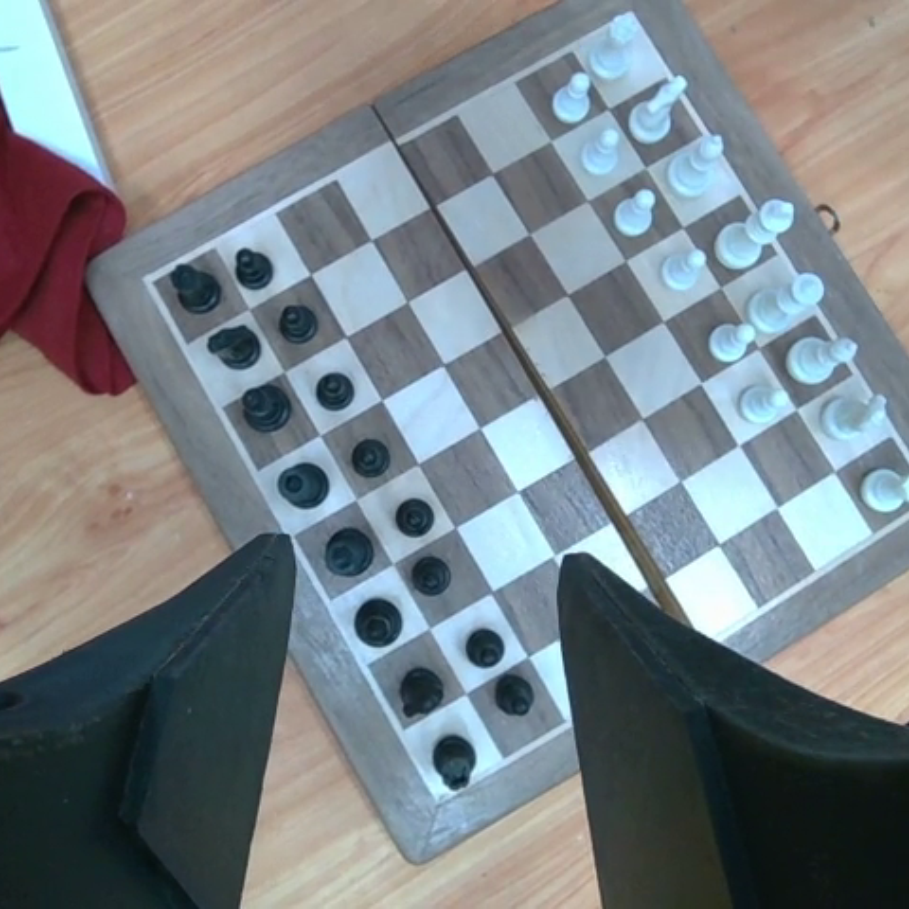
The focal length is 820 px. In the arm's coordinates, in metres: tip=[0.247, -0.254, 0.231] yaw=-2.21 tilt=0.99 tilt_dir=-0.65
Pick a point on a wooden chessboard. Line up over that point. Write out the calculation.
Wooden chessboard: pixel (427, 218)
Where the gripper would land: (421, 562)
Offset right in the image ≈ 0.000 m
Offset up in the image ≈ 0.146 m
Image right, in the arm's axes = (cos(yaw), sin(yaw)) = (cos(-2.21), sin(-2.21)) = (-0.597, -0.803)
Image up, in the arm's axes = (-sin(yaw), cos(yaw)) = (0.803, -0.597)
Move = offset right × image right + offset up × image up = 0.000 × (-0.597, -0.803) + 0.146 × (0.803, -0.597) = (0.117, -0.087) m
Goal = tip + move = (0.247, -0.254) + (0.117, -0.087) = (0.364, -0.341) m
Distance to move = √(0.117² + (-0.087)²) = 0.146 m
Lined up already (within 0.02 m)? 0.146 ≥ 0.02, so no
